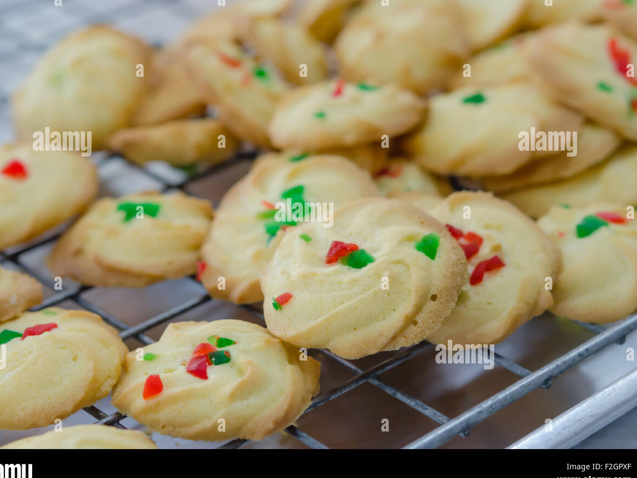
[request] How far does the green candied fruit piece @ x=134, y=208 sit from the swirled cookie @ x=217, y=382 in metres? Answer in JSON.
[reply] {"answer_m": 0.093}
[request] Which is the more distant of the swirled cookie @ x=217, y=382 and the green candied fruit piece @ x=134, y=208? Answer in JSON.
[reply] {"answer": "green candied fruit piece"}
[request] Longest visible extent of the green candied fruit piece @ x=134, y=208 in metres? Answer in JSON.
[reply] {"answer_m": 0.013}
